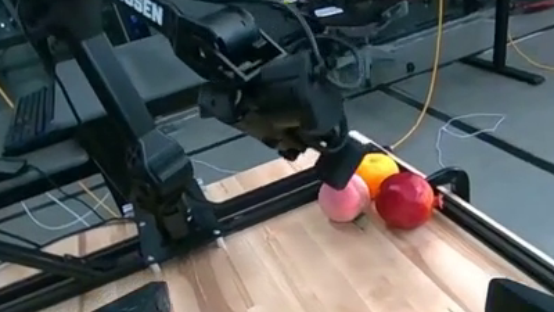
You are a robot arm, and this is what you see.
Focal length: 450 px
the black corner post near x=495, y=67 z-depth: 3.25 meters
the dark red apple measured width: 0.08 meters
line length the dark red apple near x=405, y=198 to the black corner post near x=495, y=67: 3.13 meters
